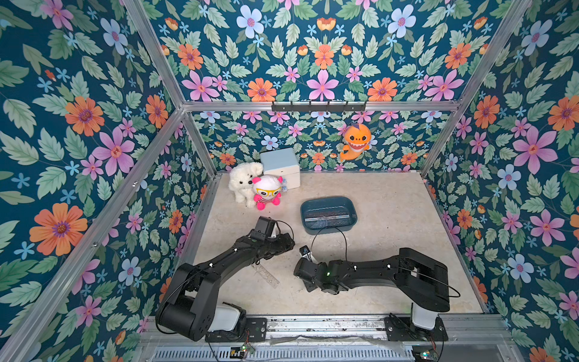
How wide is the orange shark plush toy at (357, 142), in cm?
11.2
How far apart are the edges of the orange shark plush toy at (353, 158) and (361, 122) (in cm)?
17.5
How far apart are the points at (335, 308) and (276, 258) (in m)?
0.296
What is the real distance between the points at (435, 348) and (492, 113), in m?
0.841
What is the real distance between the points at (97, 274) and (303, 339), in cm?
63.6
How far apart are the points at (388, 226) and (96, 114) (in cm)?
109.6
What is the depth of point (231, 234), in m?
0.992
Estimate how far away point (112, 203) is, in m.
0.613
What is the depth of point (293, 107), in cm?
94.3
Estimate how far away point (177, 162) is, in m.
0.963
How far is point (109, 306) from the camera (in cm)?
63.6
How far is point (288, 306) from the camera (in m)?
0.807
